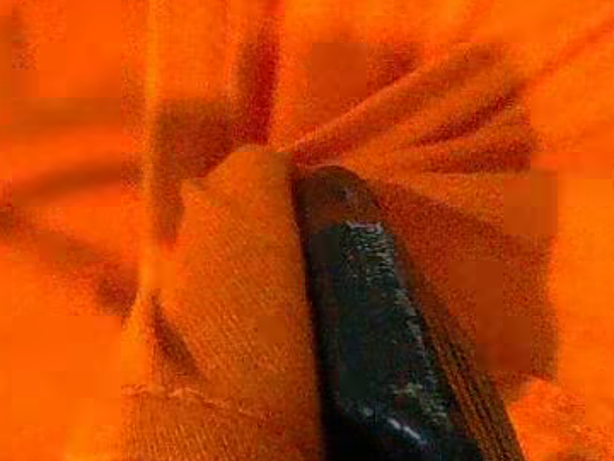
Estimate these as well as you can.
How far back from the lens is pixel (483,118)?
Approx. 12 centimetres.

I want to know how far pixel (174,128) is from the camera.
Approx. 11 centimetres.

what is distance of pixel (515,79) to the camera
Approx. 12 centimetres.

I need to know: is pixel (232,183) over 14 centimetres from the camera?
No.

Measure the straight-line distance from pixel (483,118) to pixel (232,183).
Approx. 5 centimetres.

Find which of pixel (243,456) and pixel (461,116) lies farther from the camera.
Pixel (461,116).

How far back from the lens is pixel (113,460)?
Approx. 6 centimetres.

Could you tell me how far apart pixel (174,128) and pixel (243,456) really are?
Approx. 6 centimetres.

